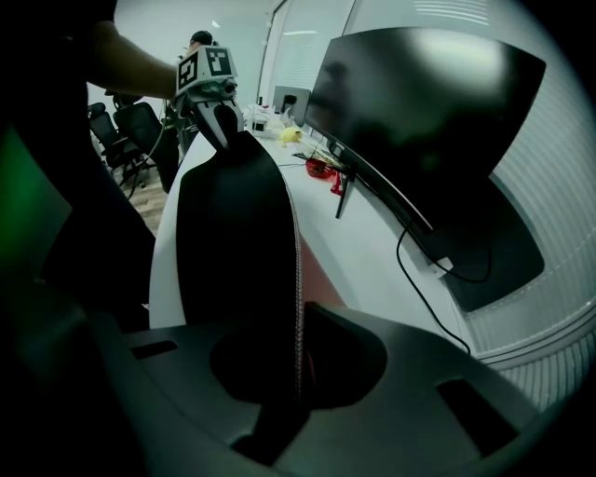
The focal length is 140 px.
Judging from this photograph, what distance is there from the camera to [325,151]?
22.12 inches

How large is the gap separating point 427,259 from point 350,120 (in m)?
0.428

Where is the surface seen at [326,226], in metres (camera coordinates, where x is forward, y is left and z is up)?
(0.301, -0.056, 0.017)

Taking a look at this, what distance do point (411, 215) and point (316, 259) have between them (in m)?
0.189

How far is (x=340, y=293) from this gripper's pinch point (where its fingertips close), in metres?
0.138

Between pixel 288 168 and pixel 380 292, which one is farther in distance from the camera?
pixel 288 168

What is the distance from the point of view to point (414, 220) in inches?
8.11

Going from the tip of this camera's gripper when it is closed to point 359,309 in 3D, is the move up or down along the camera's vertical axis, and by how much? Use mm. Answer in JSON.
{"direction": "down", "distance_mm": 71}

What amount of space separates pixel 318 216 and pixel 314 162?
23.9cm

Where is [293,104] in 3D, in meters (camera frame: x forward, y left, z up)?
(0.562, 0.036, 0.661)

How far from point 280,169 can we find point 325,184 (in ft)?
0.479

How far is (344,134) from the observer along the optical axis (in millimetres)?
324

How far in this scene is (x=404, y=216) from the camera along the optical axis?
35.9 centimetres

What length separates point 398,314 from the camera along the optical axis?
0.211 m

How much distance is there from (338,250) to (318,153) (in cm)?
43.6

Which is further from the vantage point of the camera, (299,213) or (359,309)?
(299,213)

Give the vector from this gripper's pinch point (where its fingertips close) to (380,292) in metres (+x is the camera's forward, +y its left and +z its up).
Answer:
(0.126, -0.156, -0.055)

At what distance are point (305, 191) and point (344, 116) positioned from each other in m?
0.238

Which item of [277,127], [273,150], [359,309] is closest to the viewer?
[359,309]

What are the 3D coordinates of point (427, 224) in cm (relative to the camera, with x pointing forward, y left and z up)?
(18.4, -20.9, 1.6)

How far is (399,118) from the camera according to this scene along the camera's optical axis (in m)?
0.183

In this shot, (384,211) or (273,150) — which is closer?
(384,211)

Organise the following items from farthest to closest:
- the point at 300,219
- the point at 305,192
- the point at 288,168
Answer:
1. the point at 288,168
2. the point at 305,192
3. the point at 300,219

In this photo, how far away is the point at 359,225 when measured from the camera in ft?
1.077

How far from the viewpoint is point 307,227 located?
0.287 meters

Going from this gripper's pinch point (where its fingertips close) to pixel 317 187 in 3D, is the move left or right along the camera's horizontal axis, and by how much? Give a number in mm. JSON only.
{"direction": "right", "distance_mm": 53}

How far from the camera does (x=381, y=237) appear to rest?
1.057 ft
